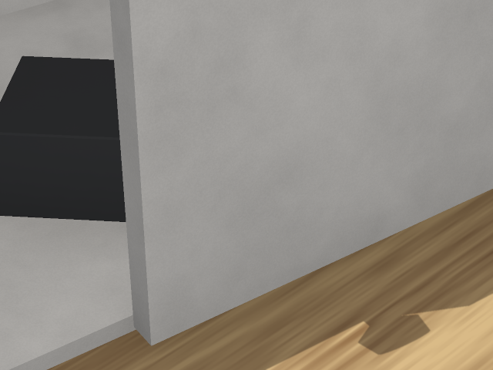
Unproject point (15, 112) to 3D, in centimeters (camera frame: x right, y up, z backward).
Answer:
(-10.4, 3.3, -53.6)

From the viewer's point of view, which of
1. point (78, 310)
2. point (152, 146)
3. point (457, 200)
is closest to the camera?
point (152, 146)

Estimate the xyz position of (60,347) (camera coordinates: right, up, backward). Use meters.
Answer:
(-0.075, -0.065, -0.478)

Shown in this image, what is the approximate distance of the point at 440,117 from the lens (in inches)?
20.67

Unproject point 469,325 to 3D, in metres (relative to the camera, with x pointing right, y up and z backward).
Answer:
(0.094, -0.059, -0.501)

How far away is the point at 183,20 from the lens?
414 millimetres

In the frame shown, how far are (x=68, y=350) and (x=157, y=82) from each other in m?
0.127

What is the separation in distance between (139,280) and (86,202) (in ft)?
0.257

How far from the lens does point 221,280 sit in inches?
19.39

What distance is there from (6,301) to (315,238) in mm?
134

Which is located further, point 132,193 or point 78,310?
point 78,310

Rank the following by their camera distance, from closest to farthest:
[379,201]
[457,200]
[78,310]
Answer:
[78,310] → [379,201] → [457,200]

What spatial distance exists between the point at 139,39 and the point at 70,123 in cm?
13.0

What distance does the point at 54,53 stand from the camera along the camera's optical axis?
0.674m

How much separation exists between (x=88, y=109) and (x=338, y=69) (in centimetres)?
12.7

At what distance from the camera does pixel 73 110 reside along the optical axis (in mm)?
537

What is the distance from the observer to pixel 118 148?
0.521 metres

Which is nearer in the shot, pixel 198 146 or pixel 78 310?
pixel 198 146

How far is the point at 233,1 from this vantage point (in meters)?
0.422

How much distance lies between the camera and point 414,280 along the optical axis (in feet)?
1.722

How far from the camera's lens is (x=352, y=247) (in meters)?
0.534

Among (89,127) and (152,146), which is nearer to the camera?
(152,146)

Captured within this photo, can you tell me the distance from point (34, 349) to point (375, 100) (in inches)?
6.79
